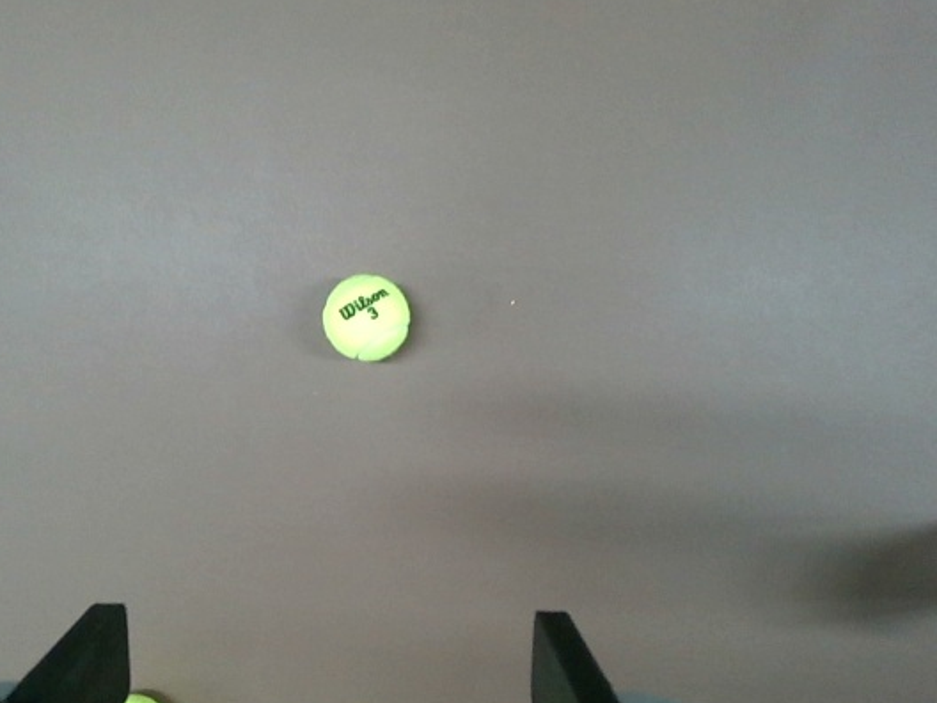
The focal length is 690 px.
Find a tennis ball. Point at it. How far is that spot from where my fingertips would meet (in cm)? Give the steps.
Where the fingertips would meet: pixel (331, 649), depth ≈ 16.4 cm
Tennis ball: pixel (366, 315), depth ≈ 52.3 cm
Forward = object depth - fingertip depth = 52.3 - 16.4 = 35.9 cm
Right of the fingertips ≈ 0.4 cm
Down from the fingertips ≈ -11.9 cm
Straight-line distance = √(forward² + right² + down²) = √(35.9² + 0.4² + (-11.9)²) = 37.8 cm
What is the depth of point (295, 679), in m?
0.619
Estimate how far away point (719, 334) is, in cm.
57.7
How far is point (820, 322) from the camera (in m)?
0.574
